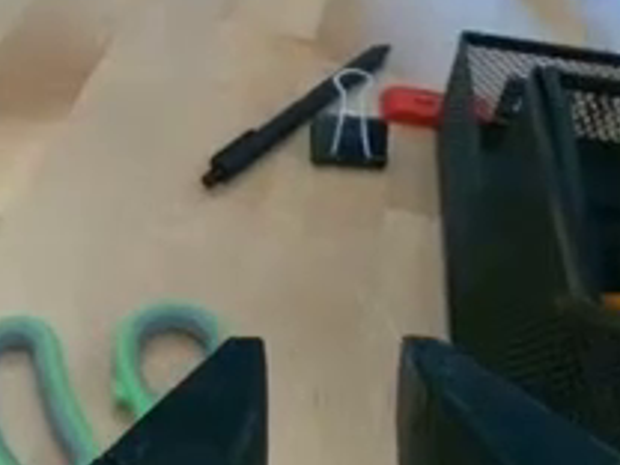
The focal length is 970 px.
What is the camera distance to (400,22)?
1.697 feet

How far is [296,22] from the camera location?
0.500 m

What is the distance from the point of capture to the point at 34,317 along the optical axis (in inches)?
12.56

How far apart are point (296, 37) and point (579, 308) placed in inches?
10.47

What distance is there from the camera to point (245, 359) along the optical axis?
9.8cm

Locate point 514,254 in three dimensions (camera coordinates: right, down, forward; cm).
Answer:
(6.3, 0.7, 31.1)

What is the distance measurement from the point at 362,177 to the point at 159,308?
12.2 centimetres

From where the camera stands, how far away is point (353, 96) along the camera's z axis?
0.458 m

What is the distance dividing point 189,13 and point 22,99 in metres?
0.113

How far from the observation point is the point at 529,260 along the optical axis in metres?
0.296

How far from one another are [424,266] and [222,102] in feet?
0.408

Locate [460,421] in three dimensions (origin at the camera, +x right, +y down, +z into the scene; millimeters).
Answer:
(12, 16, 83)

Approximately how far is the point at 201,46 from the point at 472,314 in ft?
0.680

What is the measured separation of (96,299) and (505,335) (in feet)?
0.458

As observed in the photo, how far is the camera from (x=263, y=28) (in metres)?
0.489

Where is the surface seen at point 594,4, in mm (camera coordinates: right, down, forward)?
(163, -132, 572)

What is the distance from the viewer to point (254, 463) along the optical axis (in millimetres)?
81

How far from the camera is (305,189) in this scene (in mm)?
403
